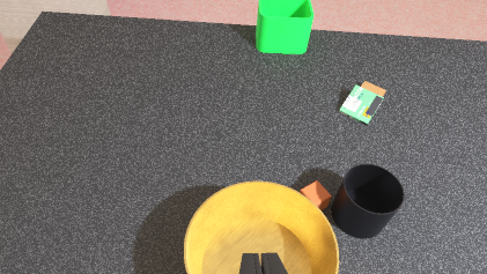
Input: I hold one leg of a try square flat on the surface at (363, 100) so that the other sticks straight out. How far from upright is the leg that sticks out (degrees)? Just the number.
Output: 19
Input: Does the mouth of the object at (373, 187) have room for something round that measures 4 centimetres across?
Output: yes
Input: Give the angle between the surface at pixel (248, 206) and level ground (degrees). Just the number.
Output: 70
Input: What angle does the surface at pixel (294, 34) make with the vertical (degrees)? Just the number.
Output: 0
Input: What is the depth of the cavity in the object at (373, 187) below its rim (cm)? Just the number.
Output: 7
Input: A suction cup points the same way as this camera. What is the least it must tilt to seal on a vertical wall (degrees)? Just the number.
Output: 49
